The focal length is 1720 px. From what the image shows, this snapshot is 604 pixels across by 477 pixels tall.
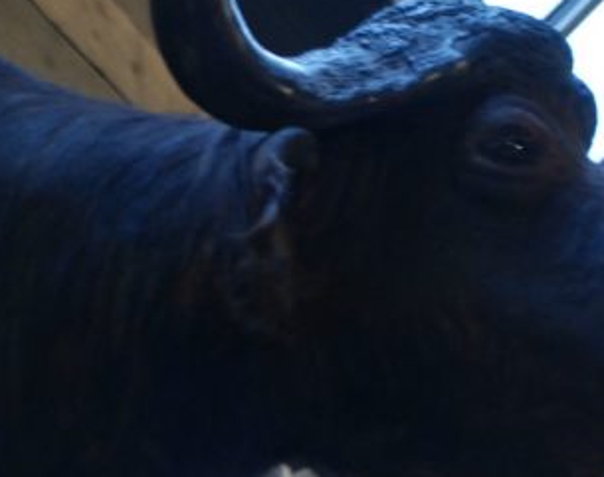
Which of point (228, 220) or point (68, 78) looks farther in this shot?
point (68, 78)

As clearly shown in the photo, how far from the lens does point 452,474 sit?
4.22 feet

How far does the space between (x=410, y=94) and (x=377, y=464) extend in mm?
279

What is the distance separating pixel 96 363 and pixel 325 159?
0.23 meters

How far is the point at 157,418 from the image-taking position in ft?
4.17

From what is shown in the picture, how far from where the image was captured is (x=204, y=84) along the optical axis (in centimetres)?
117

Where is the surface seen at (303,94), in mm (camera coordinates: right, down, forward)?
(1, -102, 1216)

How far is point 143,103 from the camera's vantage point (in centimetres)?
216

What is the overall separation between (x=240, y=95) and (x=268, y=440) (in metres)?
0.27

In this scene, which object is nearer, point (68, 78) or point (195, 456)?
point (195, 456)

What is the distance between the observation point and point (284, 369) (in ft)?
4.09

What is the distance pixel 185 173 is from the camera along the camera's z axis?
1.31 metres

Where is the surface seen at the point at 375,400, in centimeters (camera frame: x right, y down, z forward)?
(5, 12, 127)

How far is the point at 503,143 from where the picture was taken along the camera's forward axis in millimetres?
1275

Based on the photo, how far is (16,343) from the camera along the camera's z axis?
1.29 meters

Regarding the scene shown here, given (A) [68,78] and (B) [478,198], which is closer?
(B) [478,198]

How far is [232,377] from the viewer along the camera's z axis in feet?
4.13

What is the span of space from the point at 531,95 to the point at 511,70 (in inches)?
1.0

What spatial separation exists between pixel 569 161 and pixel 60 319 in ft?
1.31

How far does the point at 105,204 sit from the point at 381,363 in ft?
0.80

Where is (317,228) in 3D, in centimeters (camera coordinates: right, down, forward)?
(1, -1, 124)
